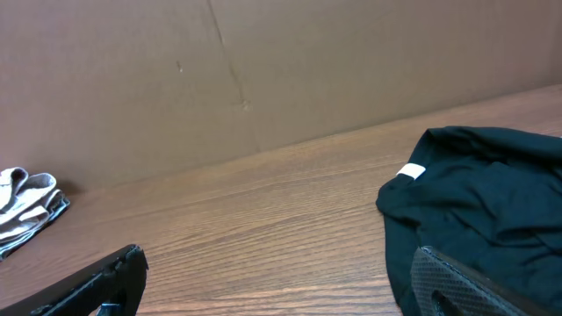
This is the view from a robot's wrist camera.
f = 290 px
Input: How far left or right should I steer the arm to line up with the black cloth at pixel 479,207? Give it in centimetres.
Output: right by 20.4 centimetres
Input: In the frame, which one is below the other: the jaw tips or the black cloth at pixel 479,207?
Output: the jaw tips
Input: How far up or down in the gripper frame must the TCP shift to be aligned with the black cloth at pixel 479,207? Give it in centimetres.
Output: down by 9.6 centimetres
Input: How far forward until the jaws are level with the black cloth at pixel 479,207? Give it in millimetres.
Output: around 171 millimetres
